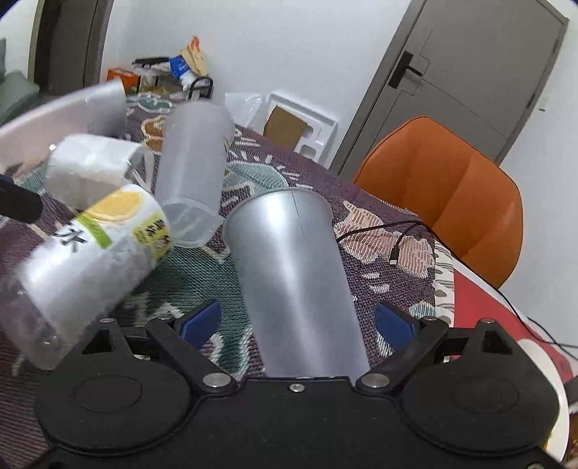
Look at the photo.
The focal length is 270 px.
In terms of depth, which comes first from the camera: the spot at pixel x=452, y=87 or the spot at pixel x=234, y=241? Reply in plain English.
Between the spot at pixel x=452, y=87 and the spot at pixel x=234, y=241, the one more in the foreground is the spot at pixel x=234, y=241.
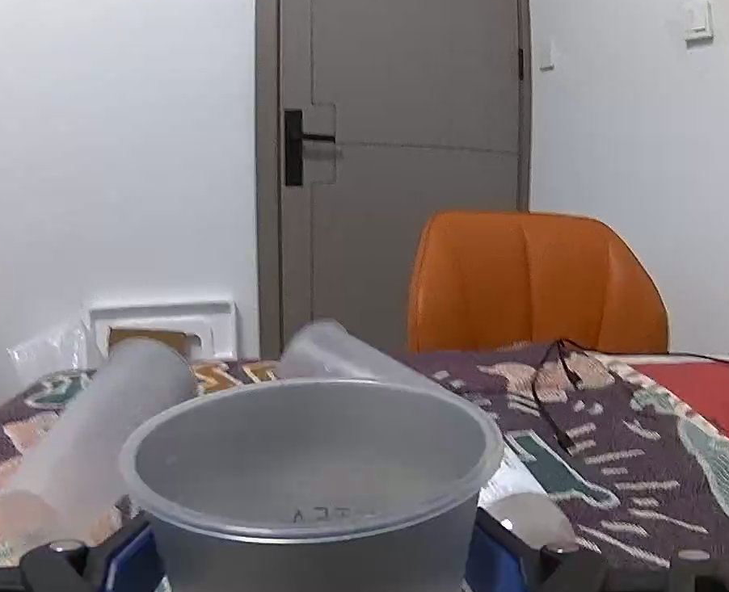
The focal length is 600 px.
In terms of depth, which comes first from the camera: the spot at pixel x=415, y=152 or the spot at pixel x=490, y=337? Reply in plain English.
Between the spot at pixel x=415, y=152 and the spot at pixel x=490, y=337, the one more in the foreground is the spot at pixel x=490, y=337.
